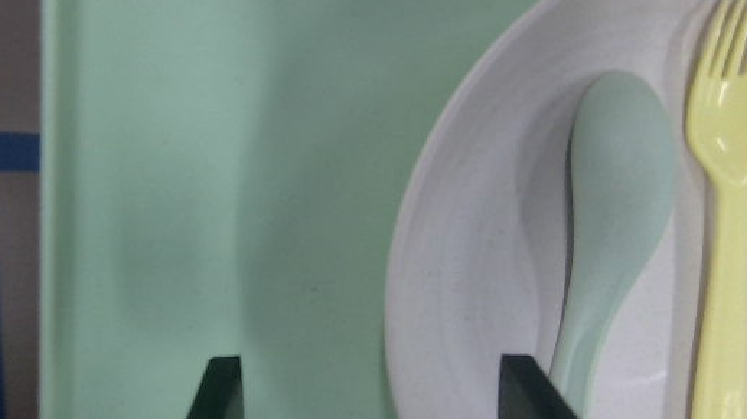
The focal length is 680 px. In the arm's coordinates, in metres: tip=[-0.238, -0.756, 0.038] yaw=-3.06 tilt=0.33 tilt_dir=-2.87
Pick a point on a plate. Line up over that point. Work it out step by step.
Plate: at (479, 244)
Where the gripper would land: (335, 361)
Gap right in the image ≈ 0.043 m
Gap up in the image ≈ 0.031 m
Image right, in the arm's axes = (cos(yaw), sin(yaw)) = (cos(-3.06), sin(-3.06)) = (-0.997, -0.082)
Image up, in the arm's axes = (-sin(yaw), cos(yaw)) = (0.082, -0.997)
Move = gap right × image right + gap up × image up = 0.043 × (-0.997, -0.082) + 0.031 × (0.082, -0.997) = (-0.040, -0.034) m
Target = tip + move = (-0.238, -0.756) + (-0.040, -0.034) = (-0.278, -0.790) m
Length of the move = √((-0.040)² + (-0.034)²) = 0.052 m
Lined up already (within 0.02 m)? 0.052 ≥ 0.02, so no
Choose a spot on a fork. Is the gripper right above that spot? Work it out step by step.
Fork: at (726, 78)
Where the gripper would land: (335, 361)
Gap right in the image ≈ 0.118 m
Gap up in the image ≈ 0.077 m
Image right, in the arm's axes = (cos(yaw), sin(yaw)) = (cos(-3.06), sin(-3.06)) = (-0.997, -0.082)
Image up, in the arm's axes = (-sin(yaw), cos(yaw)) = (0.082, -0.997)
Move = gap right × image right + gap up × image up = 0.118 × (-0.997, -0.082) + 0.077 × (0.082, -0.997) = (-0.111, -0.086) m
Target = tip + move = (-0.238, -0.756) + (-0.111, -0.086) = (-0.349, -0.842) m
Length of the move = √((-0.111)² + (-0.086)²) = 0.140 m
Lined up (within 0.02 m)? 0.140 ≥ 0.02, so no
